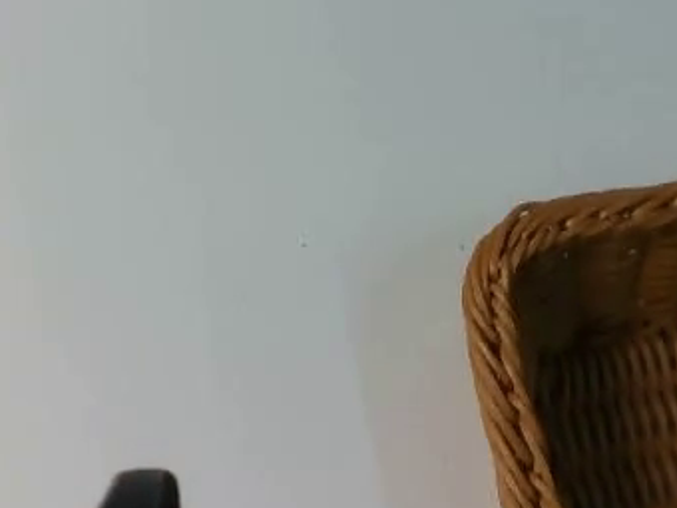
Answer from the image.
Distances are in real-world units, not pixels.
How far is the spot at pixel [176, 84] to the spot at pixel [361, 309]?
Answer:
About 12.1 cm, straight-line.
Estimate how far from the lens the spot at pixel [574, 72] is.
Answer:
I'd estimate 51.1 cm.
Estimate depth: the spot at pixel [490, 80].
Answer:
Around 50.6 cm.
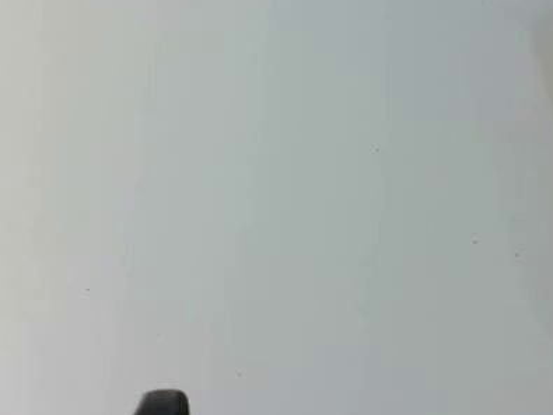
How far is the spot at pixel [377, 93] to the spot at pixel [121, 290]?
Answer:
About 22.8 cm, straight-line.
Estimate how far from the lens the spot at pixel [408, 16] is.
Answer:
I'd estimate 64.0 cm.
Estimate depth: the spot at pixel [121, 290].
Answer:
Around 46.4 cm.
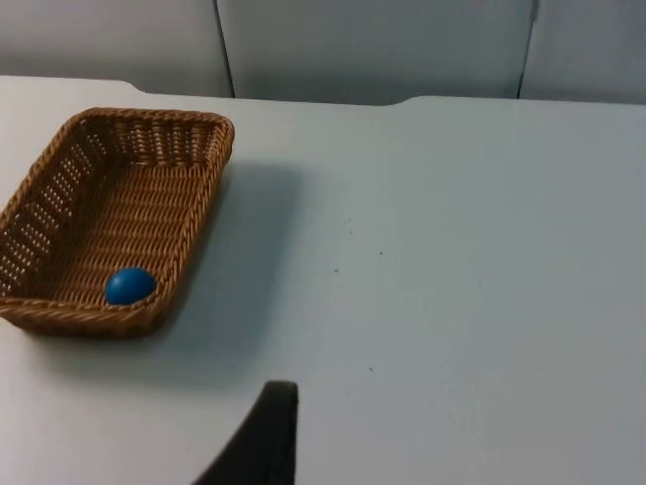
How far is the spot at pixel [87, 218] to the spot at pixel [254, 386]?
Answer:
About 29.0 cm, straight-line.
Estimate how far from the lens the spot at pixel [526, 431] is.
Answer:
I'd estimate 46.7 cm.
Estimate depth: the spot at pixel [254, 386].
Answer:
Around 50.9 cm.
